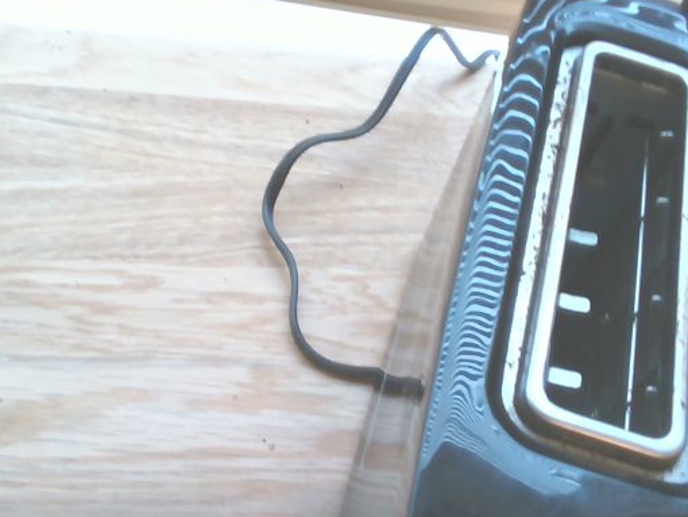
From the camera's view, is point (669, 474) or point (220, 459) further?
point (220, 459)

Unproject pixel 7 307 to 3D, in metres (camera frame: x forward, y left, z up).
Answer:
(0.354, 0.142, -0.021)

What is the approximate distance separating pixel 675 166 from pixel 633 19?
54 millimetres

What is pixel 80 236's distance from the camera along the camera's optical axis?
377 mm

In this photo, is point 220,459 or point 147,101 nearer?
point 220,459

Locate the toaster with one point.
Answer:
(610, 278)

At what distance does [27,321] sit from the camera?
1.154ft

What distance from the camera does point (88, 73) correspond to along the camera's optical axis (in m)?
0.427

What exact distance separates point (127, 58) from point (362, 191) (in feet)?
0.470

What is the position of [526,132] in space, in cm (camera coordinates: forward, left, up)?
(23.0, -5.2, 3.6)

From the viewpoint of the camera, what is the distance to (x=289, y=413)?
13.77 inches

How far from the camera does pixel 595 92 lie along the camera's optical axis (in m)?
0.252

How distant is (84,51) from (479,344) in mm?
320

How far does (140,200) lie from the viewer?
39.3 centimetres

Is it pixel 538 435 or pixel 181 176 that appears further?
pixel 181 176

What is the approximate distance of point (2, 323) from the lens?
1.147 ft

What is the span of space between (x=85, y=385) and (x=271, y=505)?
0.299ft

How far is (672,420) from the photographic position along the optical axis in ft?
0.629
